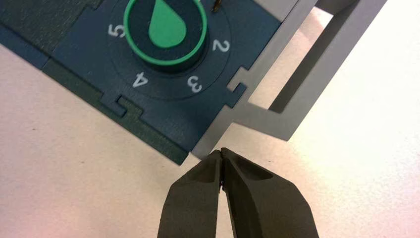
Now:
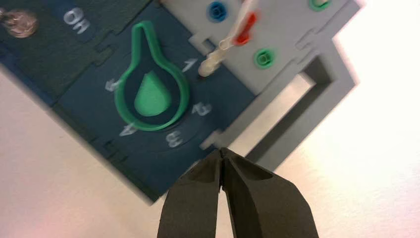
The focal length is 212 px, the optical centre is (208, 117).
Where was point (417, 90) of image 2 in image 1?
[403, 80]
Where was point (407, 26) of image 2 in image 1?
[390, 15]
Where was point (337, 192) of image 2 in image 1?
[330, 187]
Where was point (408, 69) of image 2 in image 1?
[393, 58]
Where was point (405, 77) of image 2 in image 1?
[391, 66]
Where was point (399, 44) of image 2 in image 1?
[383, 34]
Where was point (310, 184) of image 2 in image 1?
[302, 180]
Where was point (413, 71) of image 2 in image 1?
[398, 60]
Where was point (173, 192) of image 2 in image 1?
on the gripper
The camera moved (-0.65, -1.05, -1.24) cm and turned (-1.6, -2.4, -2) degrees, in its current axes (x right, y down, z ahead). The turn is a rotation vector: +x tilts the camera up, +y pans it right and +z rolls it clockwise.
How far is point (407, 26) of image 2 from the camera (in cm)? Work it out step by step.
Match in image 1: (390, 15)
Lens distortion: small
Without the rotation = (390, 15) rotated by (1.6, 2.4, 2) degrees = (413, 10)
Disparity in y = 10 - 26 = -16 px
Pixels from centre = 10 - 117 = -107 px
Depth = (focal length * move down - pixels from centre * move ahead) / disparity = (212 * (-1.05) - (-107) * (-1.24)) / (-16) = (-222.6 - 132.68) / (-16) = -355.28 / (-16) = 22.2 cm
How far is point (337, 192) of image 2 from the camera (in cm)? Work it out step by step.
Match in image 1: (330, 187)
Lens distortion: small
Without the rotation = (330, 187) rotated by (1.6, 2.4, 2) degrees = (338, 187)
Disparity in y = 187 - 192 = -5 px, too small to triangulate
Estimated depth: about 23.6 cm
